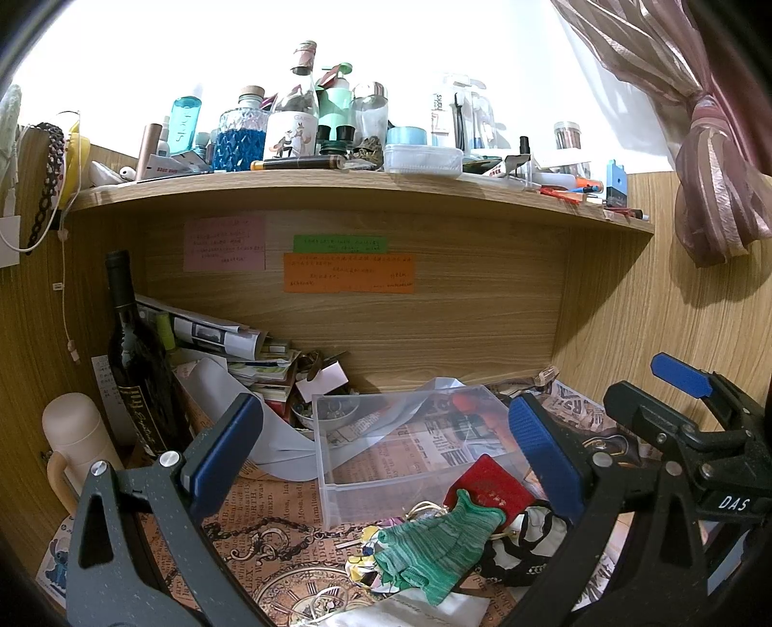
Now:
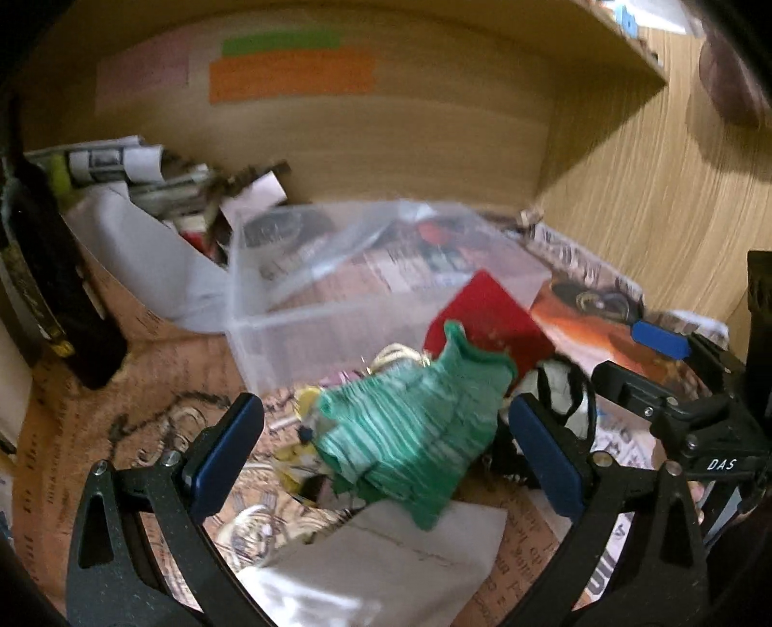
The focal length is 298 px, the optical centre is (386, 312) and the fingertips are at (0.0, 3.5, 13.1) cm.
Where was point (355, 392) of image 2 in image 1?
[398, 529]
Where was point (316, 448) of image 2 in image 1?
[374, 558]
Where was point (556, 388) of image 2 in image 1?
[535, 525]
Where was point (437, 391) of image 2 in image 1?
[446, 530]
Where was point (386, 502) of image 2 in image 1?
[411, 589]
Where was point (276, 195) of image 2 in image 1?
[340, 379]
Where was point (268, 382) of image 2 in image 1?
[337, 519]
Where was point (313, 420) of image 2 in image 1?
[373, 543]
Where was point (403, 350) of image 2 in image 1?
[431, 504]
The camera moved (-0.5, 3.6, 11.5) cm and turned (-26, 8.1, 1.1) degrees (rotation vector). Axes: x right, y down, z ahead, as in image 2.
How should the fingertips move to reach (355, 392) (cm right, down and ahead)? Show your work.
Same point in image 1: (398, 529)
Lens distortion: too large to triangulate
Estimated depth ~ 13.0 cm
Right of the camera = (x - centre x) * depth / focal length = (355 - 386) * 13.0 / 298 = -1.4 cm
Down from the camera = (y - centre y) * depth / focal length = (392 - 312) * 13.0 / 298 = 3.5 cm
Offset = (right, down, depth) - fingertips = (-1.4, 3.5, 13.0) - (0.0, 3.5, 13.1) = (-1.4, 0.0, -0.1) cm
Would closing now pinch that exact spot? yes
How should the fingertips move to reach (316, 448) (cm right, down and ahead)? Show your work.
Same point in image 1: (374, 558)
Lens distortion: too large to triangulate
Estimated depth ~ 11.9 cm
Right of the camera ~ -3.1 cm
Down from the camera ~ 6.0 cm
Offset = (right, down, depth) - fingertips = (-3.1, 6.0, 11.9) - (0.0, 3.5, 13.1) = (-3.1, 2.5, -1.2) cm
Would closing now pinch that exact spot? no
